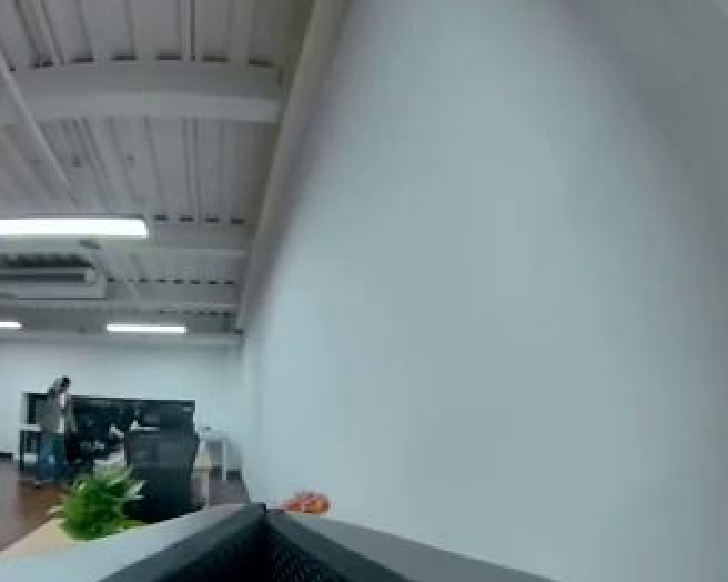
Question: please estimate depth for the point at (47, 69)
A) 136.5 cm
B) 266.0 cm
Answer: A) 136.5 cm

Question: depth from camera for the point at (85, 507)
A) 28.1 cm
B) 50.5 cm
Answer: B) 50.5 cm

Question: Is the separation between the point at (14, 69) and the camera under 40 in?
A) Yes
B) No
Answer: B) No

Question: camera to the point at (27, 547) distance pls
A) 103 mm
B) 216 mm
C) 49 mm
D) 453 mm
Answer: D) 453 mm

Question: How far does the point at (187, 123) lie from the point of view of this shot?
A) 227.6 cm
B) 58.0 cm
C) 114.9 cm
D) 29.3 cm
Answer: A) 227.6 cm

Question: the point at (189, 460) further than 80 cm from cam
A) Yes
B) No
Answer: A) Yes

